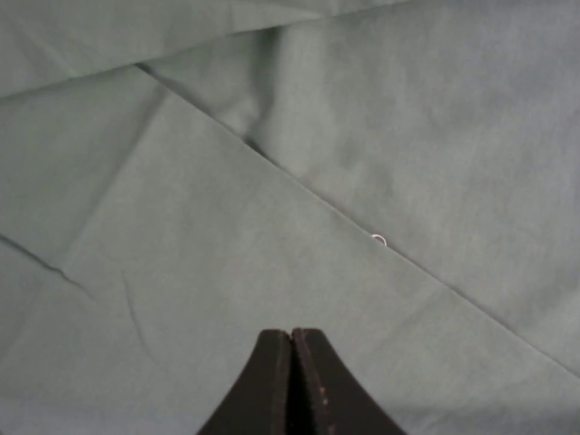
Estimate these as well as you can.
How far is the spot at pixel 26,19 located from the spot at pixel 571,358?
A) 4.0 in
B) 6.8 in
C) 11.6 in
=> C
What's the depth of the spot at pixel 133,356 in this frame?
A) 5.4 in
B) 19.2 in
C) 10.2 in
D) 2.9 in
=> C
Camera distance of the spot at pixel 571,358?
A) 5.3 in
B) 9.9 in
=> B
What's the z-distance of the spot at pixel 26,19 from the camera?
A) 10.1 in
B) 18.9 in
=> A
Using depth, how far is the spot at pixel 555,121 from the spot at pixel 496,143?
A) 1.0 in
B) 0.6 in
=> A
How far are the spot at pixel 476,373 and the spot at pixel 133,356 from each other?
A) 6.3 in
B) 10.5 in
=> A
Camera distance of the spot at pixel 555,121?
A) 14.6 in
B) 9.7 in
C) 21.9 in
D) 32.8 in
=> B
